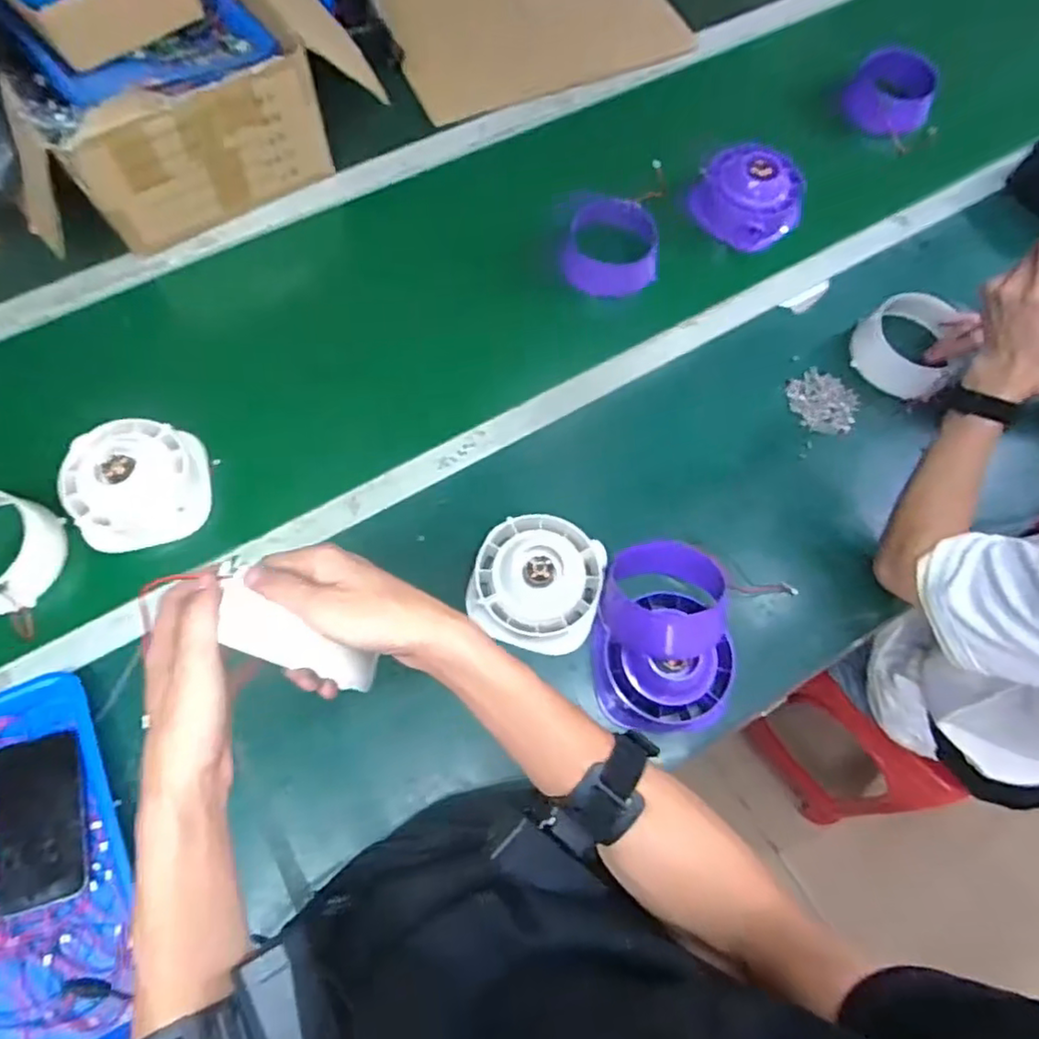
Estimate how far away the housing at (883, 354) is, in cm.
82.5
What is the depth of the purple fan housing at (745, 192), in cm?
89.8
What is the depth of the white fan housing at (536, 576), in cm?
69.6
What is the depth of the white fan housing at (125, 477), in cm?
71.5
